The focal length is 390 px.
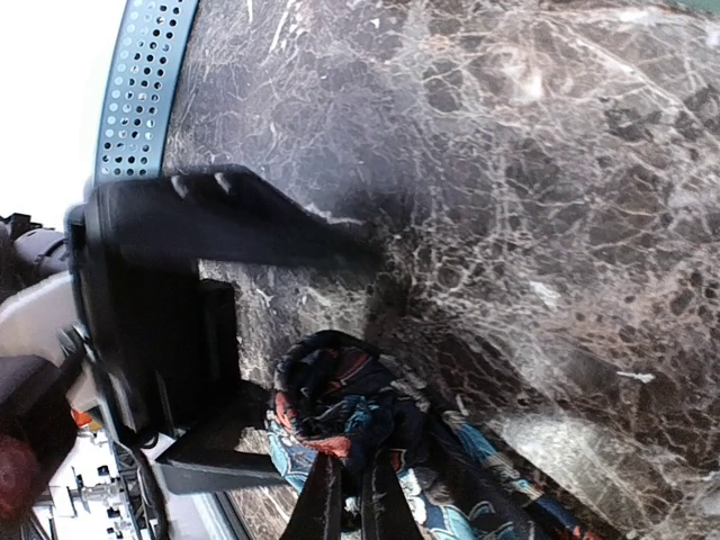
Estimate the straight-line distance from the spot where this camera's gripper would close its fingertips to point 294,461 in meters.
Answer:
0.015

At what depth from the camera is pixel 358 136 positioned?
136 millimetres

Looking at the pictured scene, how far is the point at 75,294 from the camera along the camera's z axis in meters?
0.104

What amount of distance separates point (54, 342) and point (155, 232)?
0.073 meters

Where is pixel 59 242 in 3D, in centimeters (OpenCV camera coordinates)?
(-13.7, -1.3, 14.6)

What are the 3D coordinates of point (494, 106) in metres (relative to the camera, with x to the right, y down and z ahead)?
(0.039, -0.044, 0.092)

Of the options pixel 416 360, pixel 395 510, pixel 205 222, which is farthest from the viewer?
pixel 416 360

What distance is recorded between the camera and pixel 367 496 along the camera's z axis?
2.85 inches

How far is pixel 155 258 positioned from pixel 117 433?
8.2 centimetres

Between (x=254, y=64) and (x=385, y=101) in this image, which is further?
(x=254, y=64)

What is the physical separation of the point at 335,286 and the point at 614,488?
0.378 ft

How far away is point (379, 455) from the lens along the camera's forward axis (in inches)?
3.41

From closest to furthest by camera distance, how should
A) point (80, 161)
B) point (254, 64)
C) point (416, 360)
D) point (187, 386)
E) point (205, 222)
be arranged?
point (205, 222)
point (416, 360)
point (187, 386)
point (254, 64)
point (80, 161)

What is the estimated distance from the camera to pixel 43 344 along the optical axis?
0.355 feet

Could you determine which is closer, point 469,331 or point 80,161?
point 469,331

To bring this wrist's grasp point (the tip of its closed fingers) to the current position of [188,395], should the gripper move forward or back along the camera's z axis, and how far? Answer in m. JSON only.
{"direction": "forward", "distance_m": 0.047}

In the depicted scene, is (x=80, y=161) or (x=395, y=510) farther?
(x=80, y=161)

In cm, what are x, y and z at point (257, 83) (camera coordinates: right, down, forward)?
(-5.4, -11.0, 20.5)

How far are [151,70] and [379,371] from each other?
0.414 metres

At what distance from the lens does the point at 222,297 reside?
0.494 ft

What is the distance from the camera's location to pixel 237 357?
167 mm

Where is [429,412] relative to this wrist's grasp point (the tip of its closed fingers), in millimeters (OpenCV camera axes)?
(23, -10, 14)

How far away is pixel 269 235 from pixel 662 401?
9.9cm

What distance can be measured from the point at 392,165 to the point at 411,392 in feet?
0.235

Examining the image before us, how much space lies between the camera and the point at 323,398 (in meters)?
0.105

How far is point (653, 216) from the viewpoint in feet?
0.206

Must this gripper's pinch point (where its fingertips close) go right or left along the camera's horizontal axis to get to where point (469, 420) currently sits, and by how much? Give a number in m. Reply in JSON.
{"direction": "right", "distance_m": 0.034}
